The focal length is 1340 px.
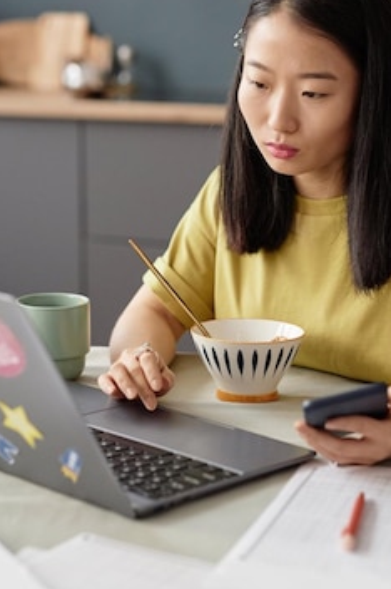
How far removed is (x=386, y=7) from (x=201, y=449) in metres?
0.62

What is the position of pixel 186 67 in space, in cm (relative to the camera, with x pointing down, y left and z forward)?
(-67, 3, 396)

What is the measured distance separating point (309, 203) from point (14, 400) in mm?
680

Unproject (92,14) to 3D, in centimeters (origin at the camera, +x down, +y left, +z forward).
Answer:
(-85, 31, 405)

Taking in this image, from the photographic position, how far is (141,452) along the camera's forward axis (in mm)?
1290

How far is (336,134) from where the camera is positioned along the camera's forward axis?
1591 millimetres

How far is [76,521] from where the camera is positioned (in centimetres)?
112

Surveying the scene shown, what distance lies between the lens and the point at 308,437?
1.22m

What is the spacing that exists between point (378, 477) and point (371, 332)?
1.40 feet

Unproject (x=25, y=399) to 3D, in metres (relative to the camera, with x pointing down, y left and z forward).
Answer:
(0.09, 0.14, 1.12)

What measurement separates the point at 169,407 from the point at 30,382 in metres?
0.39

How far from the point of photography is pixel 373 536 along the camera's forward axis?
1.09 m

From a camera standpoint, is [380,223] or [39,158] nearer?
[380,223]

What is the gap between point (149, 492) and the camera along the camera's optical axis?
117 centimetres

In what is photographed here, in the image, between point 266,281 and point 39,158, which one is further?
point 39,158

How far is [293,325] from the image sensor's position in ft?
5.17

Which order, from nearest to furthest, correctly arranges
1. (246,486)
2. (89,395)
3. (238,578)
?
(238,578) → (246,486) → (89,395)

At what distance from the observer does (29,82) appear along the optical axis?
4.13 meters

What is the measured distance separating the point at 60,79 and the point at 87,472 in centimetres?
306

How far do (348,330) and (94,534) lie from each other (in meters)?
0.63

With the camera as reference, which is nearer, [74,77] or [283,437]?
[283,437]

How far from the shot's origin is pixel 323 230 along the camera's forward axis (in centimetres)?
169

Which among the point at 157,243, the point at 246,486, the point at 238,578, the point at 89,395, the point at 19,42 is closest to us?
the point at 238,578
